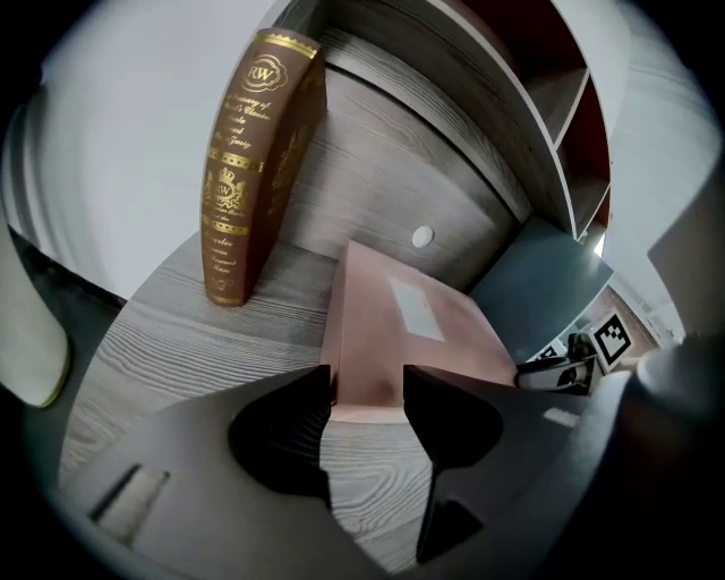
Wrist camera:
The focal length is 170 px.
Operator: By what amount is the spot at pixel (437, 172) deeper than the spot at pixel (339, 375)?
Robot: 5.9 in.
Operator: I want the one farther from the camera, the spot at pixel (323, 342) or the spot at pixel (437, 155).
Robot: The spot at pixel (437, 155).
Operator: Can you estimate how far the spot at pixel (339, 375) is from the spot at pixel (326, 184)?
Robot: 10.1 in.
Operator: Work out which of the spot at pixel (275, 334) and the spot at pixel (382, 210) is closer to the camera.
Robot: The spot at pixel (275, 334).
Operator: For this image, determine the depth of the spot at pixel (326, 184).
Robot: 9.3 in.
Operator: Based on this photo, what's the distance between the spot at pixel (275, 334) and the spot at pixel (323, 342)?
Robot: 2.0 in.
